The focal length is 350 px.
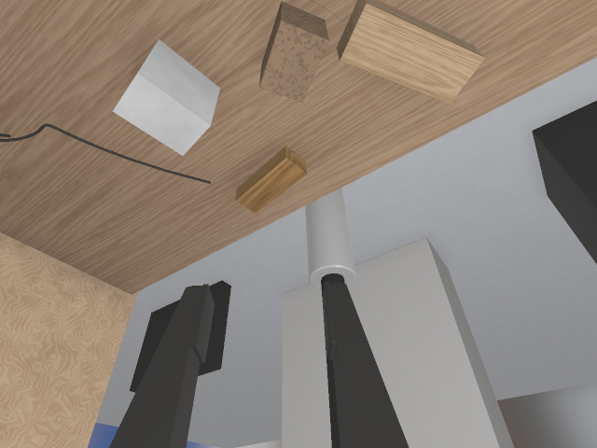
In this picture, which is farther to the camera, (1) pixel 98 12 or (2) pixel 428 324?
(2) pixel 428 324

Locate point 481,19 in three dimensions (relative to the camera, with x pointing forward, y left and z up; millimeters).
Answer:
(350, -183, 205)

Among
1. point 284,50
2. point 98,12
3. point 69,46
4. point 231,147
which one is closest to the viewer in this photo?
point 284,50

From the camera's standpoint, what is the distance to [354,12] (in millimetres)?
334

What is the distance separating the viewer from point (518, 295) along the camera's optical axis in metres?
2.134

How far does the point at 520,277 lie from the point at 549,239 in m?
0.341

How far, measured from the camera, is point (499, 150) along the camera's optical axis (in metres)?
1.325

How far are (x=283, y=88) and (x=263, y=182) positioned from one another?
0.494 feet

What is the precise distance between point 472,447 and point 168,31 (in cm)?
141.1

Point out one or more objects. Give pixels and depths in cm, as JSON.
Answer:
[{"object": "box", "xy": [293, 52], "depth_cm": 31.8}, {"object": "block", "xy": [169, 100], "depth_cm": 32.5}]

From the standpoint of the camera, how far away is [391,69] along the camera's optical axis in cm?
35.3

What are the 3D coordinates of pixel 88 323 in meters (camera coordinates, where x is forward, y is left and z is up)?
(0.626, 0.376, -0.178)

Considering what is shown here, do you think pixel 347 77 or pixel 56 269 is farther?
pixel 56 269

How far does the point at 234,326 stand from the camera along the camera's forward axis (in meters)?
2.354

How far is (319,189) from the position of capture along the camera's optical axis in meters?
0.516

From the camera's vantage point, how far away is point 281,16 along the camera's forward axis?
305 millimetres

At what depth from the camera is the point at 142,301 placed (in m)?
2.091

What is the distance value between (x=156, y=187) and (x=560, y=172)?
4.157 feet
